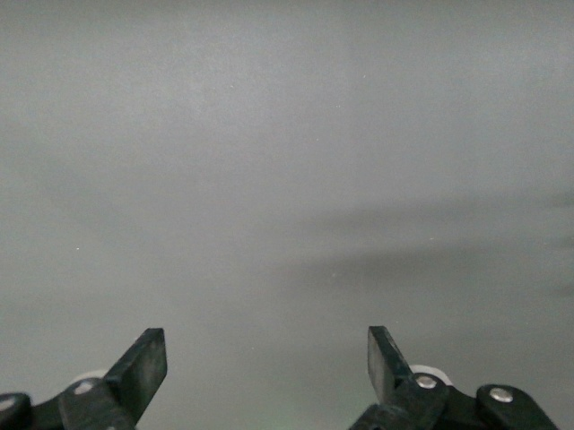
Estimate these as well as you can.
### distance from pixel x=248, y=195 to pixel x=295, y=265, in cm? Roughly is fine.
13

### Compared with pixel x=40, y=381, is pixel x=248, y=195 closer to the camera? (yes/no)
Yes.

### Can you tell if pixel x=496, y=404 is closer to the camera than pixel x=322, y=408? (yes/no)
Yes.

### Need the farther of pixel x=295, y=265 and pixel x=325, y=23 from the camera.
pixel x=295, y=265

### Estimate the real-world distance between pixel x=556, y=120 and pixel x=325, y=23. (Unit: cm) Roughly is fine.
35

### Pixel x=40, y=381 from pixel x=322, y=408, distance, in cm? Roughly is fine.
48

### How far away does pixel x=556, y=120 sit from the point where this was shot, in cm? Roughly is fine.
48

